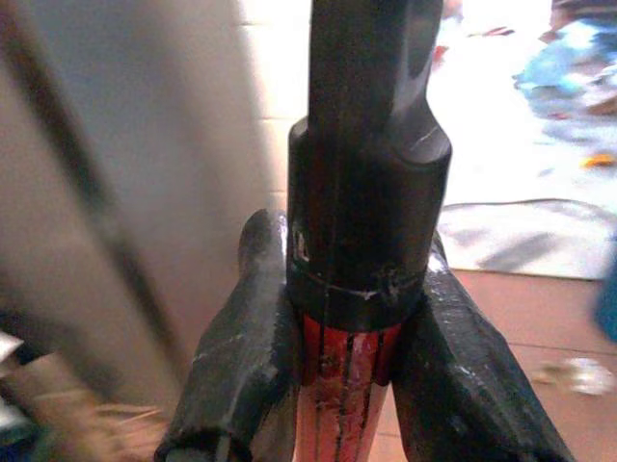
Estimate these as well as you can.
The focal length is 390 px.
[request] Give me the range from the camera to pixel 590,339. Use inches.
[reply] Approx. 39.4 inches.
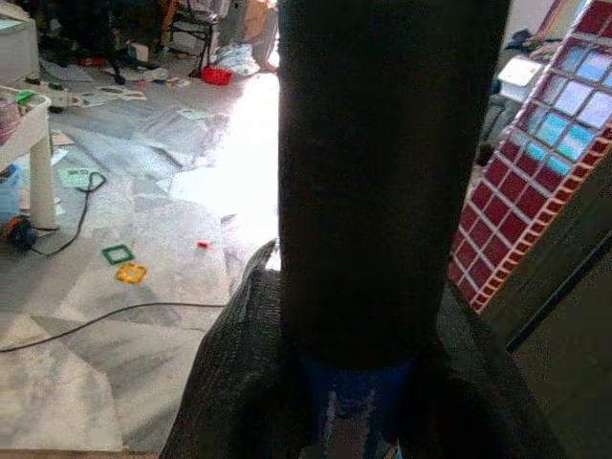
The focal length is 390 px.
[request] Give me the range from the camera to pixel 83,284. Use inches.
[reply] Approx. 39.3 inches.
